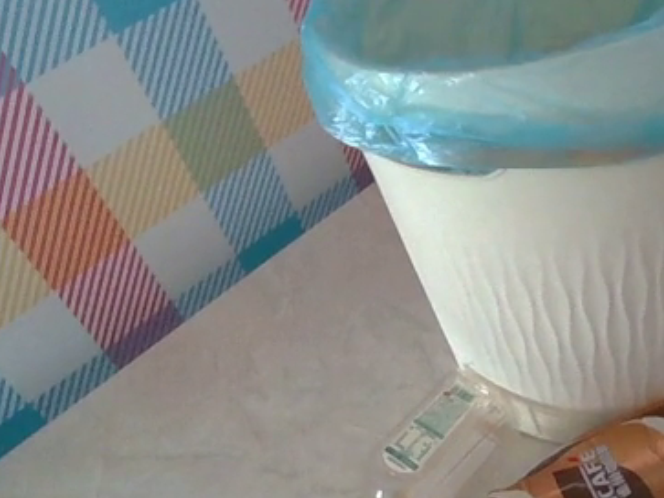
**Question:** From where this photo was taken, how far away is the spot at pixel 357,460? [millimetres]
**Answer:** 537 millimetres.

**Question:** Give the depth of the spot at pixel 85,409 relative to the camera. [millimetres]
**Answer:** 691 millimetres.

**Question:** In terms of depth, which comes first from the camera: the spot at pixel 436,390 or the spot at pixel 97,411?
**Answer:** The spot at pixel 436,390.

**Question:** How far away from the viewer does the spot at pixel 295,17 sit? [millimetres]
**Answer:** 777 millimetres.

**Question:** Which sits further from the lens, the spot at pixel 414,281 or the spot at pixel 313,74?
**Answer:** The spot at pixel 414,281.

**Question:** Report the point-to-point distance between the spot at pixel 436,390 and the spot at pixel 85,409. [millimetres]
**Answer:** 368 millimetres.

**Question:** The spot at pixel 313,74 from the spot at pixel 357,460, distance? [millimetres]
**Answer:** 297 millimetres.

